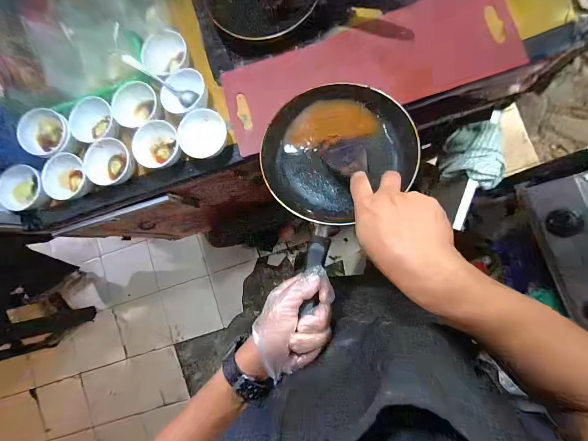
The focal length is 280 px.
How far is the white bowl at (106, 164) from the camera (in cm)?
56.2
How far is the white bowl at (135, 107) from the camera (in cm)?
56.5
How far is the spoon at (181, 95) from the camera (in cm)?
53.7
